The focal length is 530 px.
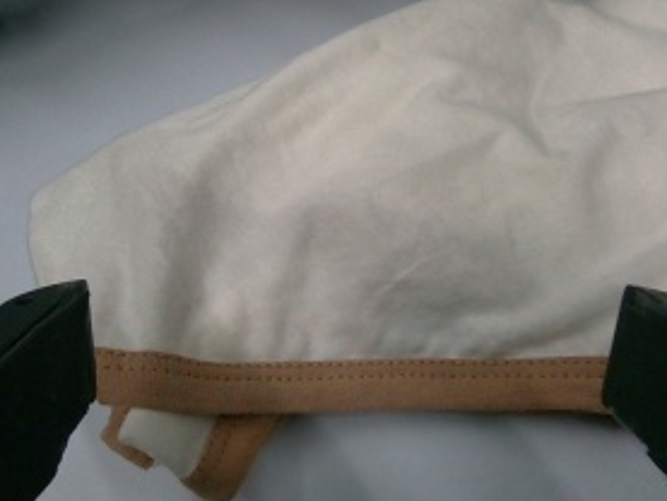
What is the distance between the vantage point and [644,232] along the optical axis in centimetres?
12.0

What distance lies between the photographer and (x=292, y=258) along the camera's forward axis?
136mm

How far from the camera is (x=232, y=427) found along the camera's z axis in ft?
0.415

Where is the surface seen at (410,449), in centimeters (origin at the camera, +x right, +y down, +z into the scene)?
(1.8, 4.7, 12.5)

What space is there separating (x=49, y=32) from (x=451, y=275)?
0.225 metres

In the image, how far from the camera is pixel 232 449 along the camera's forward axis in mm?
125

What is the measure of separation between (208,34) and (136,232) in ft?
0.412

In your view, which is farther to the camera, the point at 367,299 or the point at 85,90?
the point at 85,90

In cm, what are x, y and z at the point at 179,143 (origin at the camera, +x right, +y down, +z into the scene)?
(-4.2, -2.9, 14.1)

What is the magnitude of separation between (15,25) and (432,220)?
23.6cm

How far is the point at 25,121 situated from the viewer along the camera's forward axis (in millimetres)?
207

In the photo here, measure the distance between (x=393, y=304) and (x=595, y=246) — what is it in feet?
0.151

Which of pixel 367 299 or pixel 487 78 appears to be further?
pixel 487 78

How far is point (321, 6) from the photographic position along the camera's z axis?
21.8cm

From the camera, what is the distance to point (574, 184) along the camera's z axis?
141 millimetres

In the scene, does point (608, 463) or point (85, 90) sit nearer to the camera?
point (608, 463)

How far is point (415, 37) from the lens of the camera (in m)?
0.163

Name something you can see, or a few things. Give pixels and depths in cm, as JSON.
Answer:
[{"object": "tan hem", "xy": [352, 381], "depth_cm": 12.7}]
